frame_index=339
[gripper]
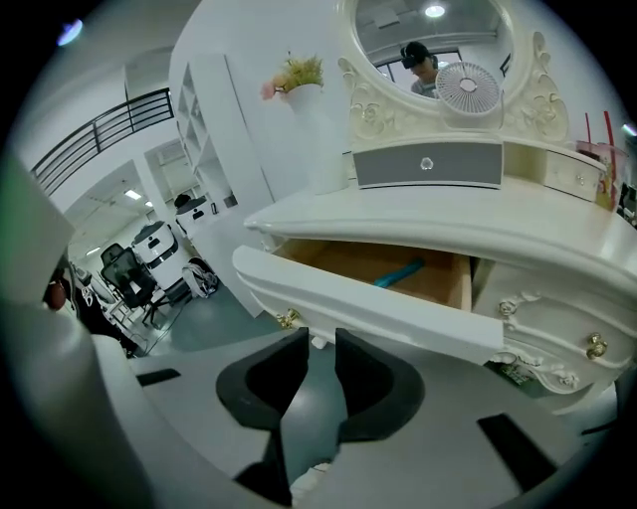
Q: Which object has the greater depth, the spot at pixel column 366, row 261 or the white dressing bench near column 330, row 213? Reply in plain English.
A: The spot at pixel column 366, row 261.
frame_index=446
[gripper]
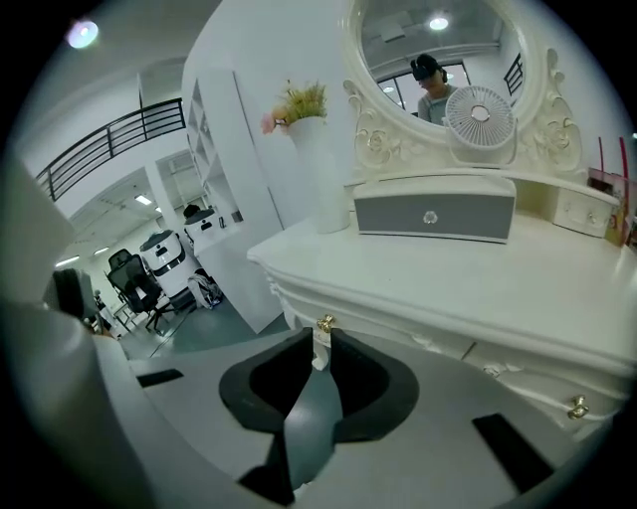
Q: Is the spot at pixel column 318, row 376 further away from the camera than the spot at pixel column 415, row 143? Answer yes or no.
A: Yes
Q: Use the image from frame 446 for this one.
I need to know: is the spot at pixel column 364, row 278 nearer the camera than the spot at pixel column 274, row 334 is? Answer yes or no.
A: Yes
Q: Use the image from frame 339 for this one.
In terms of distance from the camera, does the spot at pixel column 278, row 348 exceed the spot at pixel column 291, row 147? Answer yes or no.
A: No
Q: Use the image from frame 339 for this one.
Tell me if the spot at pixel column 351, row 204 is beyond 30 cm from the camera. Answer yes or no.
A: No
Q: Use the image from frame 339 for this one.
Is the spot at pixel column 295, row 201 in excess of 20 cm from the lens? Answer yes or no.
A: Yes
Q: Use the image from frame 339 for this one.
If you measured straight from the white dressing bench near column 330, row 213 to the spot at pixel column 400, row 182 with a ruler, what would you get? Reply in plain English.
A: Somewhere around 13.5 cm.
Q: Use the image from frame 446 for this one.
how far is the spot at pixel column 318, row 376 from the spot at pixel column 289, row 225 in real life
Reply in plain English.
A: About 95.6 cm, straight-line.
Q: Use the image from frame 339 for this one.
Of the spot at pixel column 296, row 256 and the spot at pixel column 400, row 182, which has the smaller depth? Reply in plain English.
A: The spot at pixel column 400, row 182 is in front.
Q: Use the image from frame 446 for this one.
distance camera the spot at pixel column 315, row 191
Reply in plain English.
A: Close to 29.6 cm.
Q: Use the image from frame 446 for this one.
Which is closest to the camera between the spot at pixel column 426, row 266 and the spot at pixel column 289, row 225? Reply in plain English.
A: Looks like the spot at pixel column 426, row 266.
